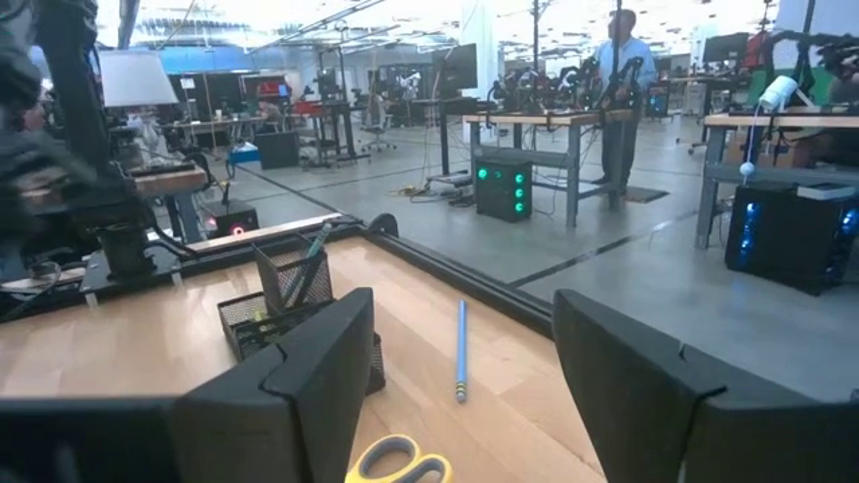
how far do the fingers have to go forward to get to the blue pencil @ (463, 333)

Around 30.8 centimetres forward.

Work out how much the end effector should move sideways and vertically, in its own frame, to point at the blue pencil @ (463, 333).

Shift 2.7 centimetres right and 20.2 centimetres down.

